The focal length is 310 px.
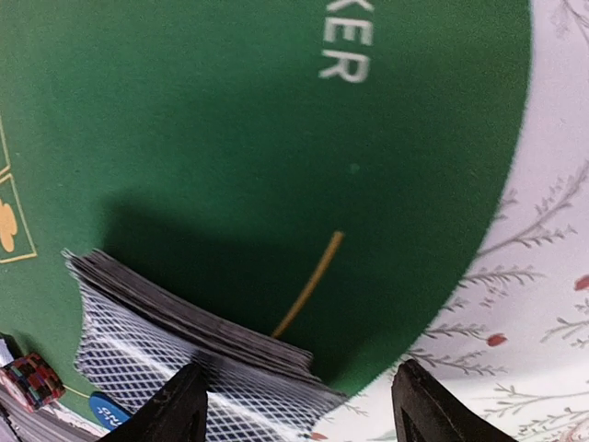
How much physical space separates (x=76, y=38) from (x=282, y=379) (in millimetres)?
131

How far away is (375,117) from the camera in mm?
71

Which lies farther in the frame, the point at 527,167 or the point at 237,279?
the point at 237,279

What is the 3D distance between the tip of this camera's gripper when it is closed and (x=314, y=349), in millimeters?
12

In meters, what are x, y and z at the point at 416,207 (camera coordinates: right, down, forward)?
(0.030, -0.003, 0.075)

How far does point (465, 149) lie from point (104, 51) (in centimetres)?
11.1

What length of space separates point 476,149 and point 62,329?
19.8 cm

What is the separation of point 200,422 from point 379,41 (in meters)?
0.107

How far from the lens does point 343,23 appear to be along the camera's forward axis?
0.065 m

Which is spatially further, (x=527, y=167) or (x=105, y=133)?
(x=105, y=133)

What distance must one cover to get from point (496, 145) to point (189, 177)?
0.083 metres

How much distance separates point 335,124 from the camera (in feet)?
0.241

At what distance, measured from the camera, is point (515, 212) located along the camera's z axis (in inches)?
2.79

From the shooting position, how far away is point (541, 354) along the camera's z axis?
0.267 ft

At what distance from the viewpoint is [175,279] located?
9.8 cm

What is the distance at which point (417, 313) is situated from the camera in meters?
0.084

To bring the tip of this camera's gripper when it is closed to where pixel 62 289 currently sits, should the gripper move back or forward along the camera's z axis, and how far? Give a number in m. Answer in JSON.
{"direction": "forward", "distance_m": 0.025}

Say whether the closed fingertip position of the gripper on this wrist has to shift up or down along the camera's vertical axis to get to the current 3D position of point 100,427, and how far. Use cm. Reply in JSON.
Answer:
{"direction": "down", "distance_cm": 10.4}

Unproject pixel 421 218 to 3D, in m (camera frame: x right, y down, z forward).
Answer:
(0.032, 0.000, 0.076)

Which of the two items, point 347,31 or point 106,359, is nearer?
point 347,31

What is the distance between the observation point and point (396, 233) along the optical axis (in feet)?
0.258

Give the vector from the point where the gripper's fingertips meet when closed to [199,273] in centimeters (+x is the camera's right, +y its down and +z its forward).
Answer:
(-3.2, -3.5, 0.2)

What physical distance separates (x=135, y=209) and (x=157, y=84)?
4.1 cm

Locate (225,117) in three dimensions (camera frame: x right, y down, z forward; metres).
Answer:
(-0.018, -0.027, 0.078)

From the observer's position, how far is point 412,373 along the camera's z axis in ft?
0.253
